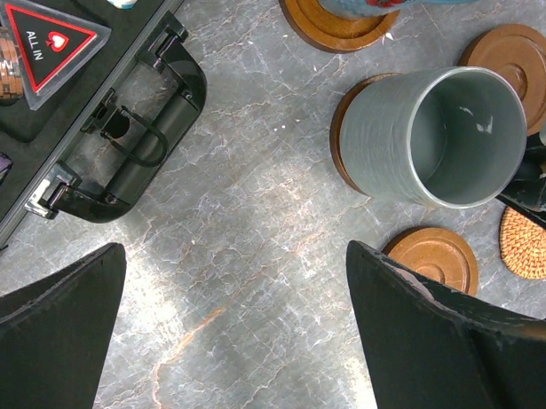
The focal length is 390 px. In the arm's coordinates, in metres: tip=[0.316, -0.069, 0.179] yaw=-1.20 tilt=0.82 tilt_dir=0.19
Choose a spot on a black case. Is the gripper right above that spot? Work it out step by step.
Black case: at (35, 136)
Where the gripper would land: (198, 208)
Error right in the picture ~ -0.108 m
Error up in the picture ~ 0.054 m
Picture right, in the arm's axes = (cos(yaw), sin(yaw)) = (cos(-1.20), sin(-1.20)) = (0.362, -0.932)
Picture up, in the arm's axes = (-sin(yaw), cos(yaw)) = (0.932, 0.362)
Move = error right * picture right + error up * picture up = -0.108 * (0.362, -0.932) + 0.054 * (0.932, 0.362) = (0.011, 0.120) m
Target = tip + move = (0.316, -0.069) + (0.011, 0.120) = (0.327, 0.051) m
Length of the move = sqrt(0.011**2 + 0.120**2) = 0.121 m
Lined up (within 0.02 m)? 0.121 >= 0.02, so no
